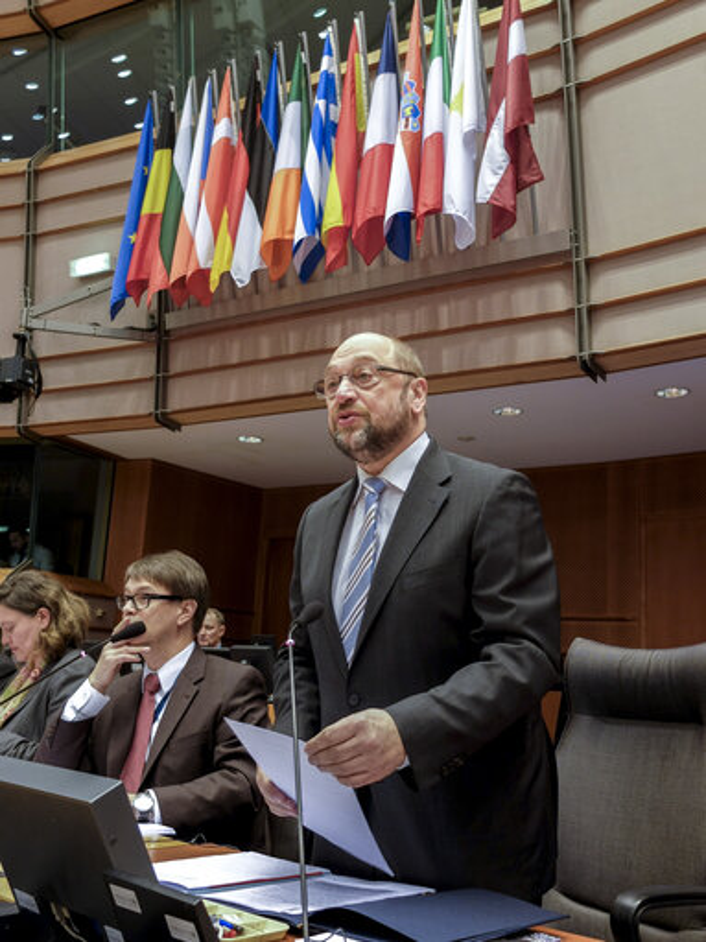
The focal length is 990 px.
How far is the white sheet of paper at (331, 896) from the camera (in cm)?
135.0
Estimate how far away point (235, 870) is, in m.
1.515
